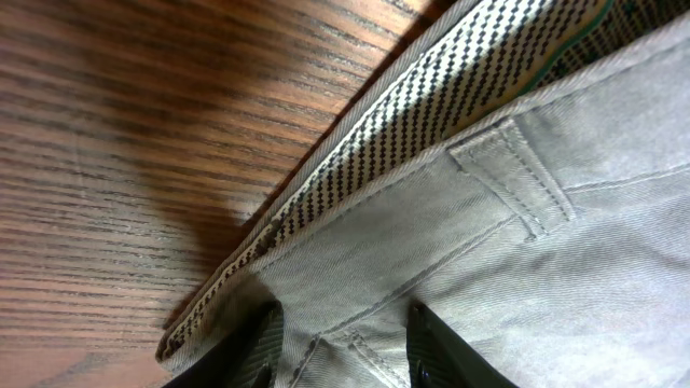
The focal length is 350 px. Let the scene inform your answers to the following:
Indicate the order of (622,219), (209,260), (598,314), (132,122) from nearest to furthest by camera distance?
(132,122) → (209,260) → (622,219) → (598,314)

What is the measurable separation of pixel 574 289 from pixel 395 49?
0.107 m

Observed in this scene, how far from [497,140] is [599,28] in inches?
1.09

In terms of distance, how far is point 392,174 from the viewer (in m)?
0.078

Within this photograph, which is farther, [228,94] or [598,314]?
[598,314]

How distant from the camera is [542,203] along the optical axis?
93mm

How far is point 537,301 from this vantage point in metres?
0.119

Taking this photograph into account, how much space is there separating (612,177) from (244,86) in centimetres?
9.5

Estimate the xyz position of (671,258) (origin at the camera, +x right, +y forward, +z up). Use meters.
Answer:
(0.112, 0.120, -0.022)

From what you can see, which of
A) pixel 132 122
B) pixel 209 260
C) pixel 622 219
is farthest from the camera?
pixel 622 219

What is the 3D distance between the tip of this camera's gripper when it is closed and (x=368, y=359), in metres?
0.030

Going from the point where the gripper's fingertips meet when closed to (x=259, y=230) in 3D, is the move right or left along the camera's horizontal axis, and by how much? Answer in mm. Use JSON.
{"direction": "left", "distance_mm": 19}

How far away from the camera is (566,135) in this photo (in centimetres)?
8.1

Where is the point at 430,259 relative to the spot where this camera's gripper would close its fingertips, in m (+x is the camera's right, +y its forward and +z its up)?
(0.024, 0.002, 0.016)

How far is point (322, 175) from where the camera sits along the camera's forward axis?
7.4 cm

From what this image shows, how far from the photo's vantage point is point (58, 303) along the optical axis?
80 millimetres

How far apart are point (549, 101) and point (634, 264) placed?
0.083m

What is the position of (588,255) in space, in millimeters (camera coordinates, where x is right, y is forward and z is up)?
(78, 112, -20)

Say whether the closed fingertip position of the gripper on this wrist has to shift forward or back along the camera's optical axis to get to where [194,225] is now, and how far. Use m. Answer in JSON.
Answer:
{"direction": "back", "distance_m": 0.019}

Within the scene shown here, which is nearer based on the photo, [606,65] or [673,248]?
[606,65]

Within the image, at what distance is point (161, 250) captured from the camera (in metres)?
0.078

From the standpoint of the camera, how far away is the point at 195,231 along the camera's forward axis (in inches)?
3.04

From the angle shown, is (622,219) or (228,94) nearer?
(228,94)

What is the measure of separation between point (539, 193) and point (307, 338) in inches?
3.02

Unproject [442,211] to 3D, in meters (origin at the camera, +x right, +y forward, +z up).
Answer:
(0.024, 0.088, -0.004)

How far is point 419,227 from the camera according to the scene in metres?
0.090

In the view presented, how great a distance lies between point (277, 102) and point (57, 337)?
0.082 meters
